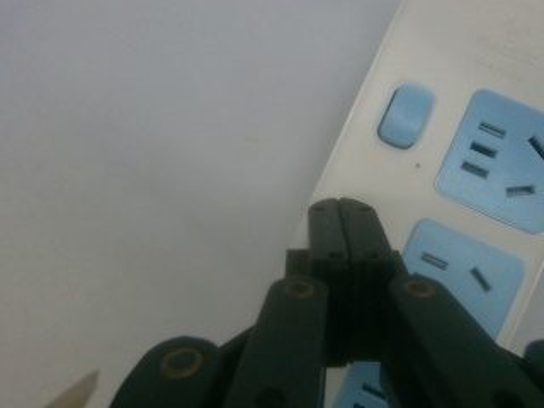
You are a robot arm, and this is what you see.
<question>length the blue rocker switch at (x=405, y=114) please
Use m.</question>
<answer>0.019 m</answer>
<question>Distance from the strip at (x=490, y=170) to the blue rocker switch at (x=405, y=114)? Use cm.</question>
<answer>3.0 cm</answer>
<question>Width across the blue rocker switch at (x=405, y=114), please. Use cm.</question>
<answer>1.2 cm</answer>
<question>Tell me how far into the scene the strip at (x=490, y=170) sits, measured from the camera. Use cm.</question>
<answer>10.8 cm</answer>
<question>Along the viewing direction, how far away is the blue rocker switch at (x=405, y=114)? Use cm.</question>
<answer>11.0 cm</answer>
